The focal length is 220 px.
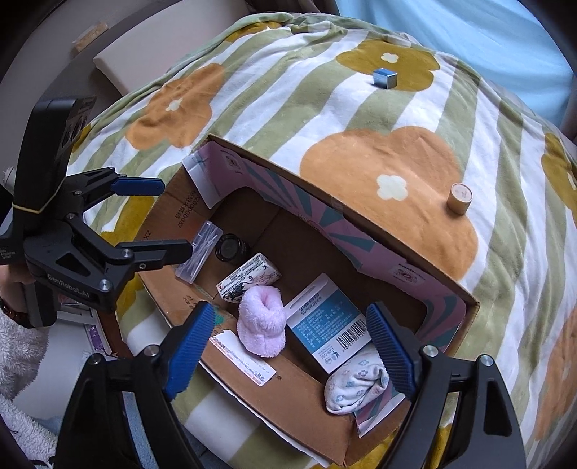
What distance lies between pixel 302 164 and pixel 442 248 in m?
0.22

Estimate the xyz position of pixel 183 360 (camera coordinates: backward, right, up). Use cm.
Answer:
(-7.2, -4.2, -4.6)

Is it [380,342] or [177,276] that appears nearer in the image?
[380,342]

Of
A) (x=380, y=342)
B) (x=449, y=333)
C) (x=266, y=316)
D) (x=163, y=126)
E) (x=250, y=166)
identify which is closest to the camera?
(x=380, y=342)

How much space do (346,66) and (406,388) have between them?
1.794ft

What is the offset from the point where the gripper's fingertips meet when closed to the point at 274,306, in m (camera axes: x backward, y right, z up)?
(-0.068, -0.014, -0.019)

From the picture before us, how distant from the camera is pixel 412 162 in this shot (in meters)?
0.27

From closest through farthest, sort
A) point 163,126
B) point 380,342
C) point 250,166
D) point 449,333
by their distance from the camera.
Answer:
point 380,342 → point 449,333 → point 250,166 → point 163,126

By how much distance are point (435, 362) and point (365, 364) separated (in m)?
0.12

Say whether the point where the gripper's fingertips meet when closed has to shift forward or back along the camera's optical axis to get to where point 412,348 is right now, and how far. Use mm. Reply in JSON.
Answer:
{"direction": "back", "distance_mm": 57}

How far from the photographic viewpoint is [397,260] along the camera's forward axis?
0.513ft

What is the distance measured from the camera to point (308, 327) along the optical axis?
209mm

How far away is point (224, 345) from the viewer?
0.18 metres

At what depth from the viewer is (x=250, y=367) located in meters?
0.17

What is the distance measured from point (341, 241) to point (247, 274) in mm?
100

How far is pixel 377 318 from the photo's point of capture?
0.324 feet

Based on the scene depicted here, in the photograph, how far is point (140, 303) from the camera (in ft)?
0.87

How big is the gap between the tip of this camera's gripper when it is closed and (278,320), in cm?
6.3

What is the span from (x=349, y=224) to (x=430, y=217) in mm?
142

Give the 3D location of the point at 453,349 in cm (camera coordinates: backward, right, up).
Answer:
(-10.8, 11.4, -7.2)

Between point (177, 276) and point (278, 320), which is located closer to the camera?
point (278, 320)

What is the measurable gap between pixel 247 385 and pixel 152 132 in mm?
551

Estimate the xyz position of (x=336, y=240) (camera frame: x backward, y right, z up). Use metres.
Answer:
(-0.216, 0.047, 0.005)

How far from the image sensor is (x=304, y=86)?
13.97 inches

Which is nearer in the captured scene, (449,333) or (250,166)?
(449,333)

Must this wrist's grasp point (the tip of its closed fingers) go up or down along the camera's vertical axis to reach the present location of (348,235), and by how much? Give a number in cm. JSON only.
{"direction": "up", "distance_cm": 4.5}

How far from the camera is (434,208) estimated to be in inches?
9.25
